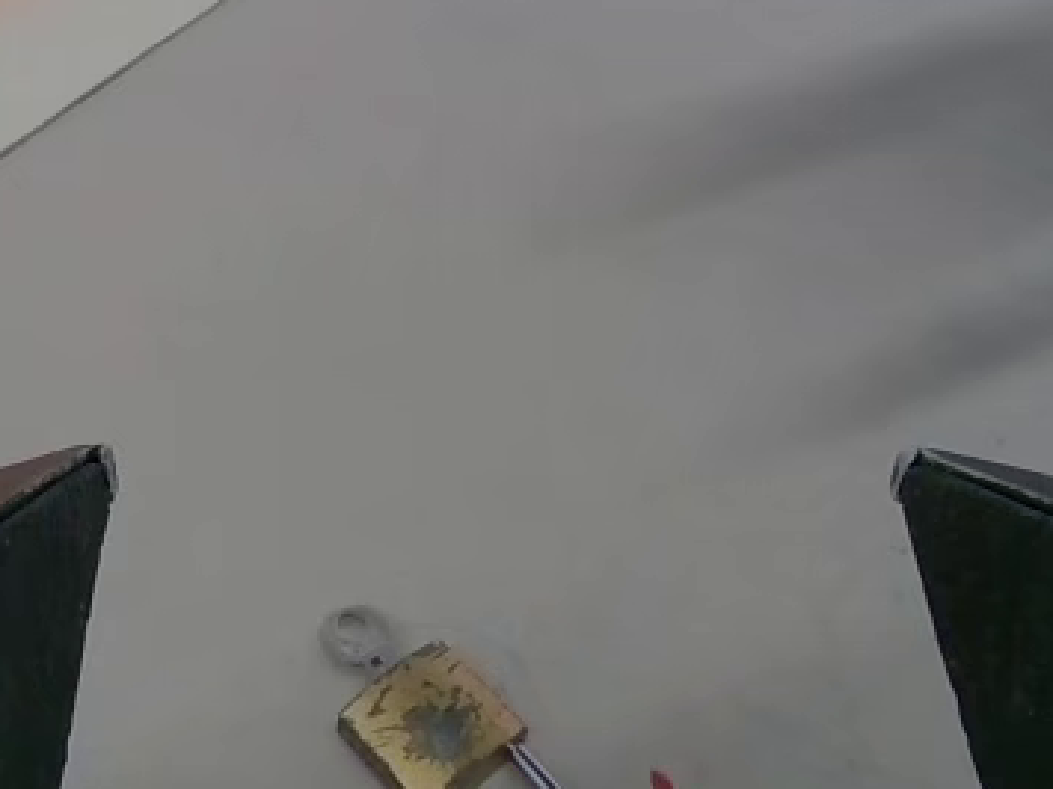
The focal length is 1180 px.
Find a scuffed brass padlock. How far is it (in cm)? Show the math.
Position in the image: (428, 725)
Opposite edges: (389, 788), (494, 692)
Apparent size = √((494 − 389)² + (788 − 692)²) = 142 px
True size ≈ 2.5 cm
Distance = focal length × true size / apparent size = 1180 × 2.5 / 142 = 20.8 cm
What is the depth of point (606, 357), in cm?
26.0
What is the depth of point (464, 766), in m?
0.191
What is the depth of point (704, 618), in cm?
21.9
